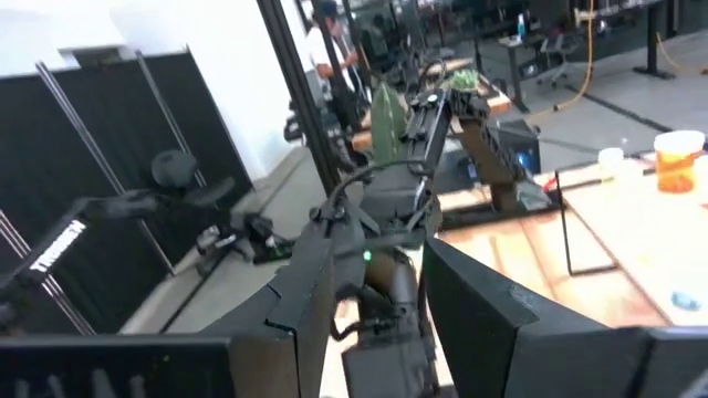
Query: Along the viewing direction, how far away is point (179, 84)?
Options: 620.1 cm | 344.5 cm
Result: 344.5 cm
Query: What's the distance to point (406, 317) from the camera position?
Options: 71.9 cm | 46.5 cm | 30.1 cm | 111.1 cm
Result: 30.1 cm
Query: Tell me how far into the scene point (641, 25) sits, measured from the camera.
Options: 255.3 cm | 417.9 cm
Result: 417.9 cm
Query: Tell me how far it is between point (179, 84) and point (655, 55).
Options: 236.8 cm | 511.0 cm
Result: 511.0 cm
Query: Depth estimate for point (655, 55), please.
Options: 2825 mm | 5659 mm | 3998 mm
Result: 3998 mm
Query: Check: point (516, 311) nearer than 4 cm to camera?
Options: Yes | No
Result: No
